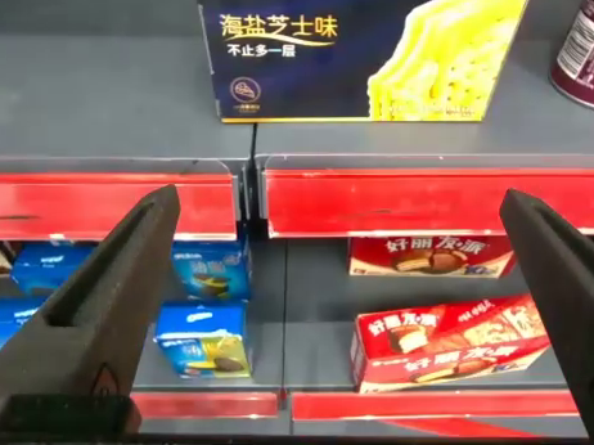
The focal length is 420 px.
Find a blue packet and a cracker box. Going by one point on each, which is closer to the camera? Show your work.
Blue packet: pixel (199, 328), depth ≈ 46.3 cm
Cracker box: pixel (342, 52), depth ≈ 22.4 cm
Comparison: 22.4 < 46.3
Answer: cracker box
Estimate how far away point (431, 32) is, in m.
0.216
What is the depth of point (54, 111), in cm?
26.2
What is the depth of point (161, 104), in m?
0.267
